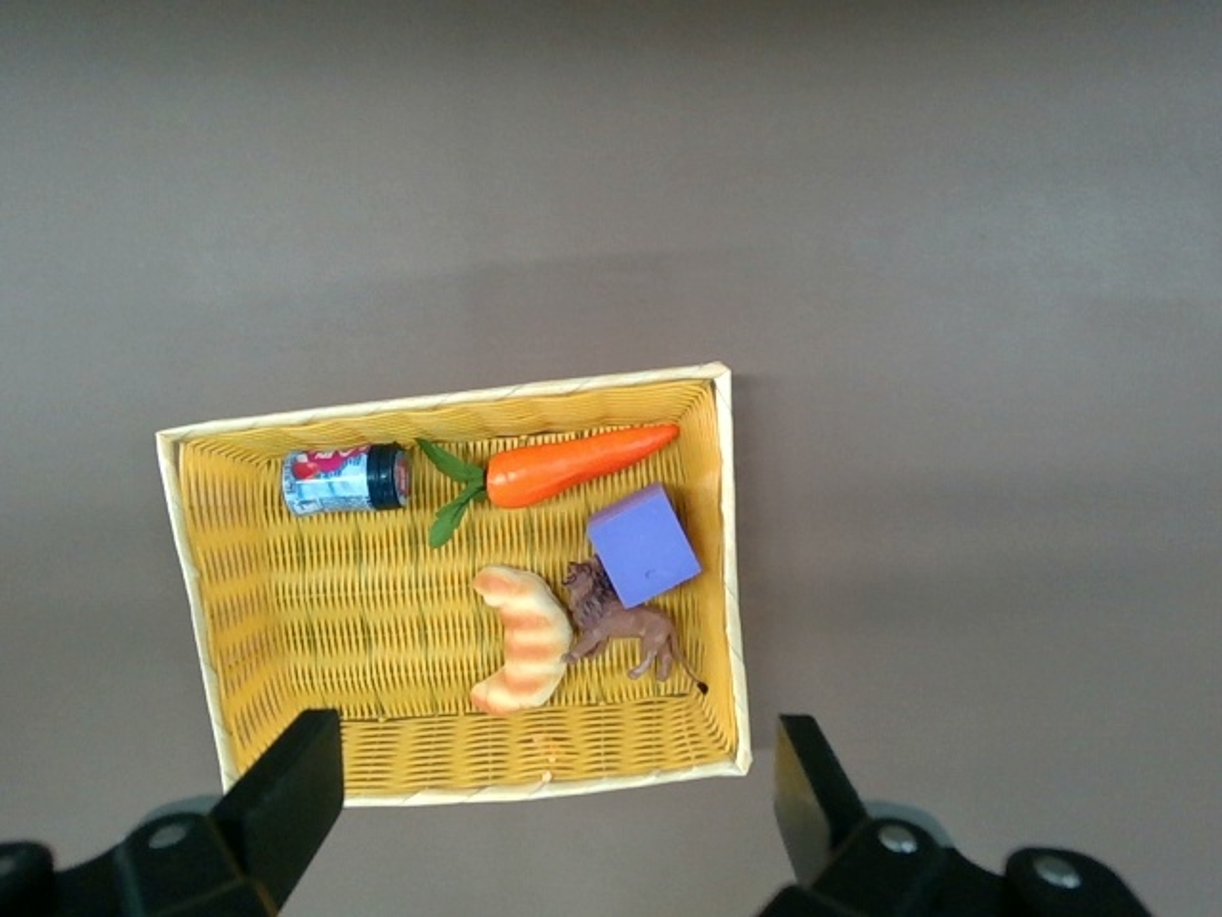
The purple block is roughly 2.3 in across.
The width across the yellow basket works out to 15.1 in.
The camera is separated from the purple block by 19.9 in.
